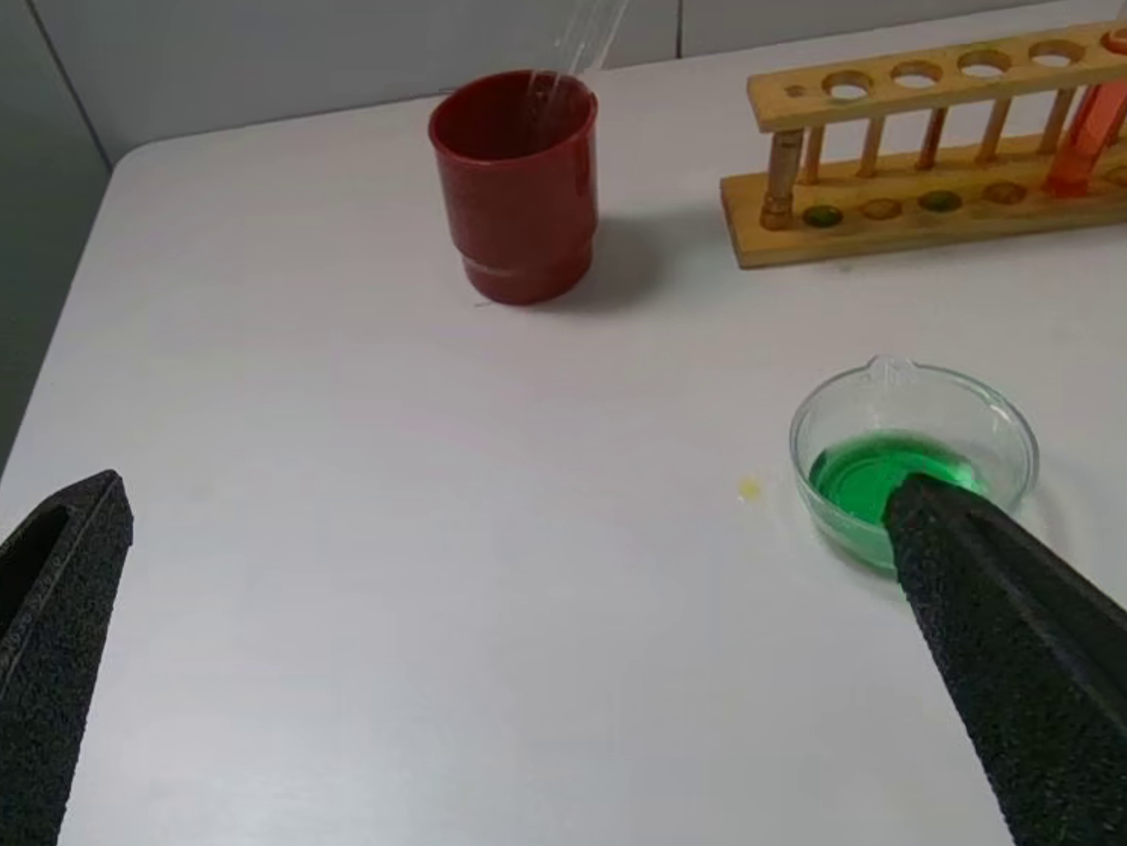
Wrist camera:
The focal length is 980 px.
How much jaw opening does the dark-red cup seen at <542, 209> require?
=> 2.9 in or so.
